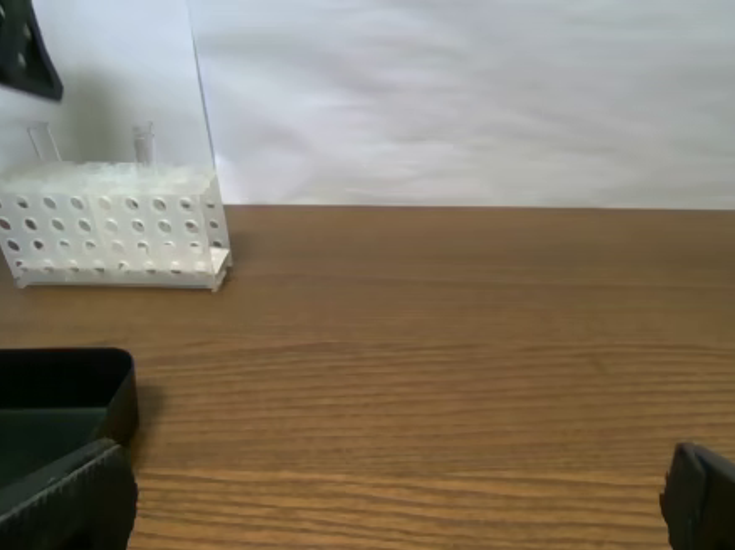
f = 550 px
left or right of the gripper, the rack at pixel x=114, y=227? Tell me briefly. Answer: Going by the photo, left.
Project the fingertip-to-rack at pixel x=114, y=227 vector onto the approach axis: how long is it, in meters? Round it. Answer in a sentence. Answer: That'd be 0.35 m.
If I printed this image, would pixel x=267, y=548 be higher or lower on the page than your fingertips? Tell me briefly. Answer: In the image, pixel x=267, y=548 appears lower than the fingertips.
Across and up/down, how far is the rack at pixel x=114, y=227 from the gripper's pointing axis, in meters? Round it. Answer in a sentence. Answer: It's 0.24 m to the left and 0.08 m down in the gripper's frame.
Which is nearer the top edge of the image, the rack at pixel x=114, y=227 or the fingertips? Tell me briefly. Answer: The rack at pixel x=114, y=227 is closer to the top edge than the fingertips.
